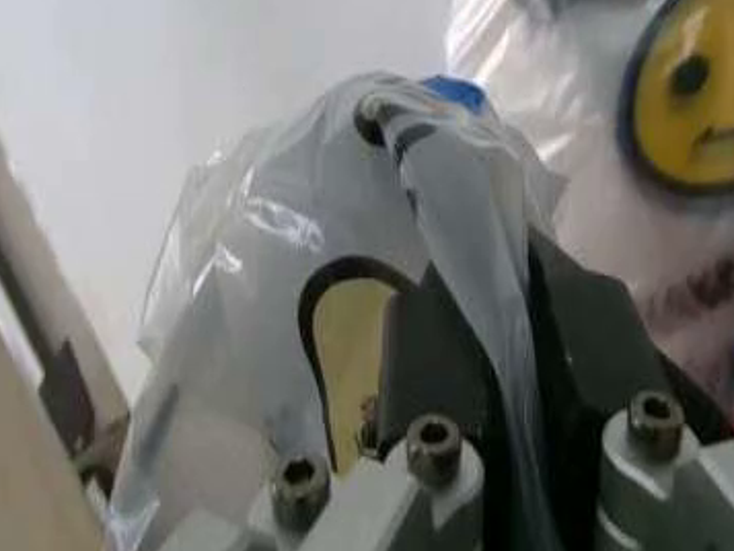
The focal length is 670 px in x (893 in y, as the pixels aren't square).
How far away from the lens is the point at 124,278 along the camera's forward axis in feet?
2.587

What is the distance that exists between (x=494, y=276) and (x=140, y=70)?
609mm

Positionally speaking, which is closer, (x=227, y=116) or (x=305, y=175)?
(x=305, y=175)

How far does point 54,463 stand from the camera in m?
1.898

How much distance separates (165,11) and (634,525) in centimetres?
59.6

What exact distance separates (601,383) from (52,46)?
76.5 centimetres

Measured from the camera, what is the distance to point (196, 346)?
0.217m

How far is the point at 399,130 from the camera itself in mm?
138

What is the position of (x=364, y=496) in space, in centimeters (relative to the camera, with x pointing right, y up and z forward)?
(0.0, -2.0, 7.9)

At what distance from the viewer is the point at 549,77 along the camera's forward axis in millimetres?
362

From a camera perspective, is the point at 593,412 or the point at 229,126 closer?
the point at 593,412

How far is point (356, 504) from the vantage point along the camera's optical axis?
0.256 ft

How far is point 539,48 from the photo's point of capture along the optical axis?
0.361 metres

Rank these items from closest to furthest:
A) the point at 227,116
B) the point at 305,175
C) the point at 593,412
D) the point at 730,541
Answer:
the point at 730,541 → the point at 593,412 → the point at 305,175 → the point at 227,116

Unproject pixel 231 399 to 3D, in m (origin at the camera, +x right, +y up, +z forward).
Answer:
(-0.042, -0.030, 0.215)

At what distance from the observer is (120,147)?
715 mm

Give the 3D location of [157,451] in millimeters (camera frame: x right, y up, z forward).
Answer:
(-70, -45, 232)

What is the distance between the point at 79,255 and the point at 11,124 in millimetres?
148

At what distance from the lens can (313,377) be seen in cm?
18.8

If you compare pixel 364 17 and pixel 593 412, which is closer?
pixel 593 412

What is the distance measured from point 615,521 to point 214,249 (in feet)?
0.464

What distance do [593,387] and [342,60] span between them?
42.6 centimetres

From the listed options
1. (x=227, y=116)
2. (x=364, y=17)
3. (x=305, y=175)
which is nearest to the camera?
(x=305, y=175)
